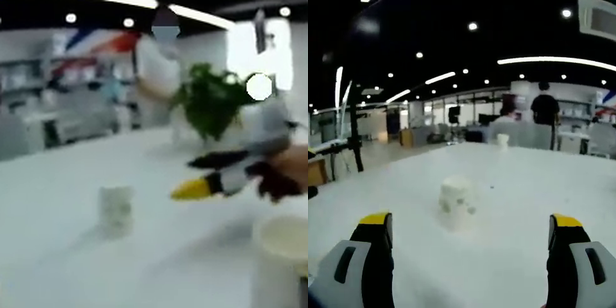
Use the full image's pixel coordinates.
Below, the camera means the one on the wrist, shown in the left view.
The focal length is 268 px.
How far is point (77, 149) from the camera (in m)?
1.103
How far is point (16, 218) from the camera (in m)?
0.504
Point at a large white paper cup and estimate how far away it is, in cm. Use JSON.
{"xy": [289, 259], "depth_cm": 17.2}
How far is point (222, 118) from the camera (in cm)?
80.0
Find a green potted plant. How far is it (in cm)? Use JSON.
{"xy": [213, 99], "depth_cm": 75.9}
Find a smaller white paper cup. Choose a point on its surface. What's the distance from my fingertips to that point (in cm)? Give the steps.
Where the fingertips would meet: pixel (137, 270), depth ≈ 12.4 cm
Smaller white paper cup: pixel (115, 207), depth ≈ 41.4 cm
Ahead = object depth - fingertip depth = 41.4 - 12.4 = 29.0 cm
Right of the fingertips ≈ -3.9 cm
Down from the fingertips ≈ 1.1 cm
Straight-line distance = √(ahead² + right² + down²) = √(29.0² + (-3.9)² + 1.1²) = 29.3 cm
